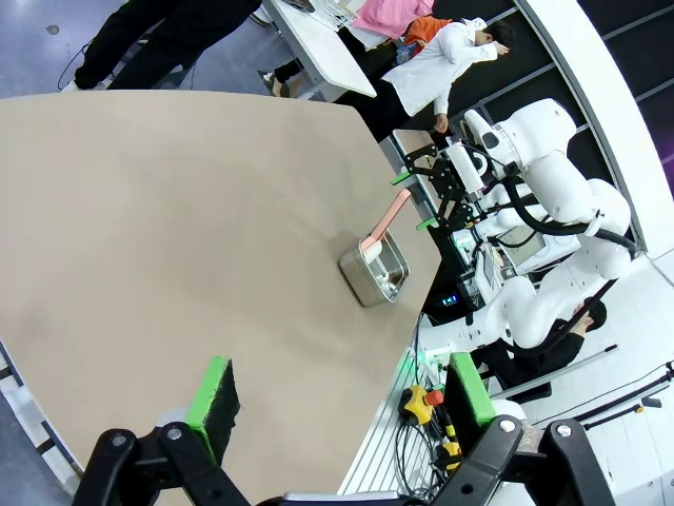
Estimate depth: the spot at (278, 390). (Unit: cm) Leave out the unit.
44.3
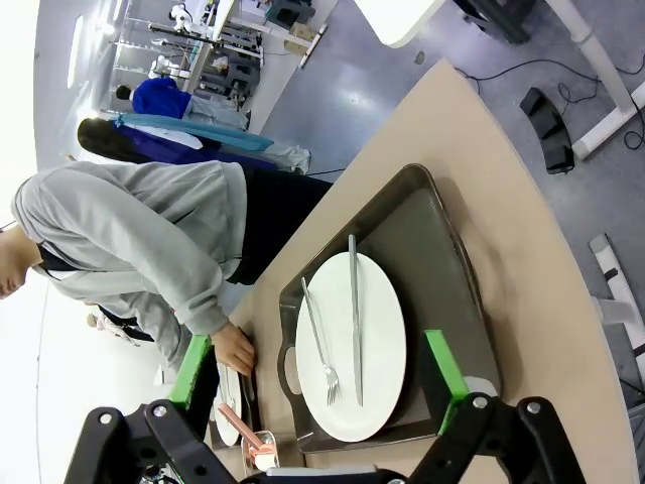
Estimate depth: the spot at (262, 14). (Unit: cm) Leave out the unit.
290.4
